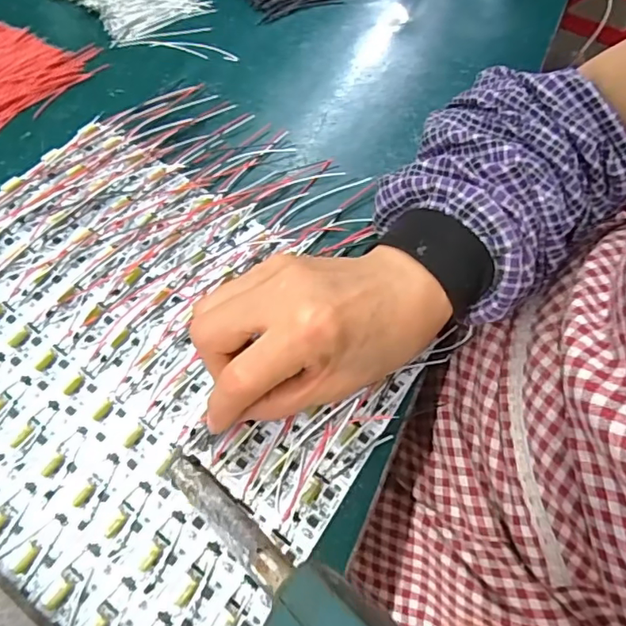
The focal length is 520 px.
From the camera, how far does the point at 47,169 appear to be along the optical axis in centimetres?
33.9

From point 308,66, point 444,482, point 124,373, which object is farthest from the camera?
point 308,66

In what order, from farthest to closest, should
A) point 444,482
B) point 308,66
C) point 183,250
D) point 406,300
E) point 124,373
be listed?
1. point 308,66
2. point 444,482
3. point 183,250
4. point 124,373
5. point 406,300

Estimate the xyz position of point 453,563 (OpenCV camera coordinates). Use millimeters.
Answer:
(85, 154, 360)

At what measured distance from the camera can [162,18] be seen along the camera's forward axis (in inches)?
17.02

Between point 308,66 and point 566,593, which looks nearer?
point 566,593

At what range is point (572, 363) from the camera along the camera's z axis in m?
0.27

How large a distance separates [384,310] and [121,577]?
174 mm

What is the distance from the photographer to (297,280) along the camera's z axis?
0.23 meters

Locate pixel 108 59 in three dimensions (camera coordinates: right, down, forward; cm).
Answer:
(-17.5, -21.7, 40.6)

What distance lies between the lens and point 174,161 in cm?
36.0

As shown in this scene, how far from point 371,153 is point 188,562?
295 millimetres

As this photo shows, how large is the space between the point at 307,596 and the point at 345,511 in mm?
117

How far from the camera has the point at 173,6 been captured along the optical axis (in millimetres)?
439

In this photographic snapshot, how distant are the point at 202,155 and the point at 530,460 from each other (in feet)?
0.96

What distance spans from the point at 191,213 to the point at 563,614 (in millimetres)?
325

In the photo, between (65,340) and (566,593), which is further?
(566,593)

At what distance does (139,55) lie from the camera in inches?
16.33

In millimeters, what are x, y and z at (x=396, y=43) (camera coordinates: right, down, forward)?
(74, -244, 455)

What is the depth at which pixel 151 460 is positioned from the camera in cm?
27.3

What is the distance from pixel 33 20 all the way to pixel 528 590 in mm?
572

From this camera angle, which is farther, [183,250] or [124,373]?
[183,250]

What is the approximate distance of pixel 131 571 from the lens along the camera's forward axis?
0.823ft
